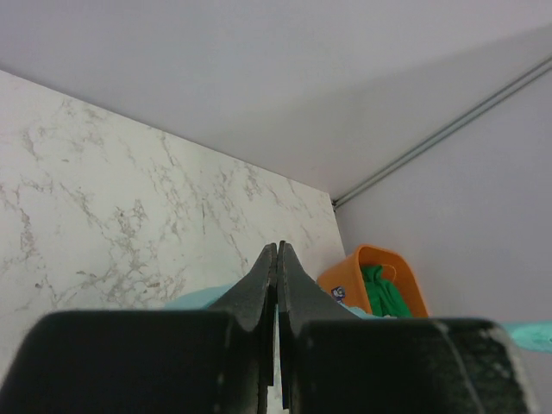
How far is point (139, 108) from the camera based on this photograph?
0.78 meters

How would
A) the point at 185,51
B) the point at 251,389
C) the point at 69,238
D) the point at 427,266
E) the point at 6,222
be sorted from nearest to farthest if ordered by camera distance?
the point at 251,389 → the point at 6,222 → the point at 69,238 → the point at 185,51 → the point at 427,266

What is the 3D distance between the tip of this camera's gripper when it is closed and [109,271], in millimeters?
550

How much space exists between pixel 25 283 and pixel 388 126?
2.937ft

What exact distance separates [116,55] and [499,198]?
0.94 m

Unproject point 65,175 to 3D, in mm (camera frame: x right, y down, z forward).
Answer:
(-404, -62, 627)

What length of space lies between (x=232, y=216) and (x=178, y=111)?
11.24 inches

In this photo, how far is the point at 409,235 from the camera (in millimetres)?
1020

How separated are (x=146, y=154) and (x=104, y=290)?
33.0 cm

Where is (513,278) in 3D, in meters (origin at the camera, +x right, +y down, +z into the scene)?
(0.549, 0.164, 0.788)

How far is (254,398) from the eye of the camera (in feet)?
0.20

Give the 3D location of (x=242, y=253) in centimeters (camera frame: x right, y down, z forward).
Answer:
(-9.3, 10.8, 82.2)

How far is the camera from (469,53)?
78.0 centimetres

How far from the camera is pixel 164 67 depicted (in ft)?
2.30

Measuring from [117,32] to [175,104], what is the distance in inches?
7.62

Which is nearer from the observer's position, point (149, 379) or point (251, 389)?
point (149, 379)

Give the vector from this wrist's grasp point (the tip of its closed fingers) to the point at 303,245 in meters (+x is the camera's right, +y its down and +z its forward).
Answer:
(0.066, 0.088, 0.834)

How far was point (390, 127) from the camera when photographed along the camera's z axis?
0.96 m

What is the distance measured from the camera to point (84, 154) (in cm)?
67.4

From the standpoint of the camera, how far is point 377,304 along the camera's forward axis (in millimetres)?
854

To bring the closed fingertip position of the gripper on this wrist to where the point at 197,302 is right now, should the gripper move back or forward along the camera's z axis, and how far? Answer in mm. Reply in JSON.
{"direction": "forward", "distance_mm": 520}

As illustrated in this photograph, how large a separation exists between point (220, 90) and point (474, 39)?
58.4cm

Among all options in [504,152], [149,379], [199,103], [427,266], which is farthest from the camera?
[427,266]

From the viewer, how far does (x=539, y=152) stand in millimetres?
801

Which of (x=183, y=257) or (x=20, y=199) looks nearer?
(x=20, y=199)

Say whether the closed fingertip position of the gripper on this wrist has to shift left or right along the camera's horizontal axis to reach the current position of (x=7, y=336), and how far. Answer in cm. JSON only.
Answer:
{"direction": "left", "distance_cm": 38.0}
